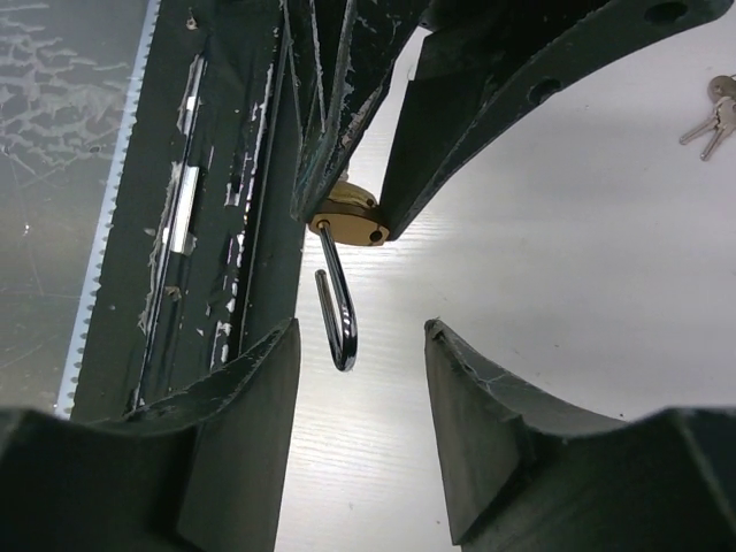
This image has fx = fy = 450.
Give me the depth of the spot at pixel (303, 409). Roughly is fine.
30 centimeters.
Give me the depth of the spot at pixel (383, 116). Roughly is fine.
33 centimeters.
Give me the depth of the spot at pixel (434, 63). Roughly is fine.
13 centimeters.
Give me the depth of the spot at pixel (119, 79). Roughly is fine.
38 centimeters.
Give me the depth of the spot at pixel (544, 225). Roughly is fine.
29 centimeters.
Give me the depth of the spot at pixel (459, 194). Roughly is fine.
31 centimeters.
